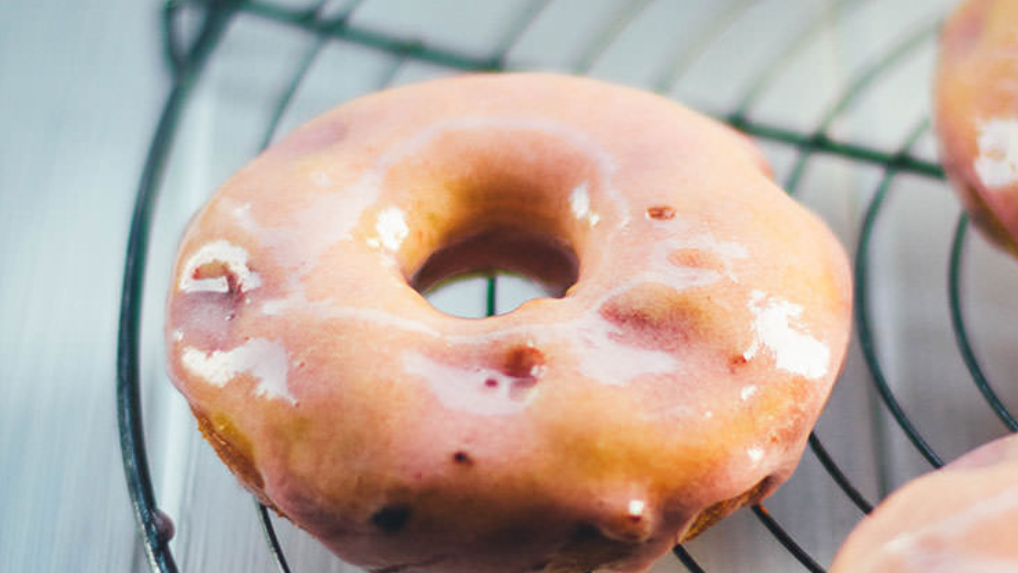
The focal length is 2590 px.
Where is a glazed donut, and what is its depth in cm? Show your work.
Position in the image: (536, 382)
Endpoints: (167, 332), (846, 319)
Size in pixels = sqrt((846 - 167)^2 + (332 - 319)^2) = 679 px
Physical size: about 8.6 cm
Distance = focal length * physical size / size in pixels = 2590 * 8.6 / 679 = 32.8 cm
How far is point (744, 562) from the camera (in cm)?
35.2
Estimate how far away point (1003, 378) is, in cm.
37.4
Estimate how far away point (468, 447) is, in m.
0.313
